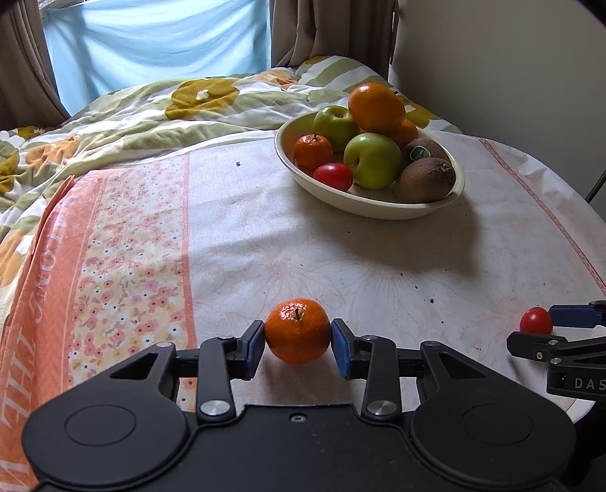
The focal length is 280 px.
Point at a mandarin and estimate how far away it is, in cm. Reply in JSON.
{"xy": [297, 330], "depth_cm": 13.3}
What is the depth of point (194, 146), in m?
0.639
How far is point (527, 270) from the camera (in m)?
0.214
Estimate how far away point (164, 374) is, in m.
0.075
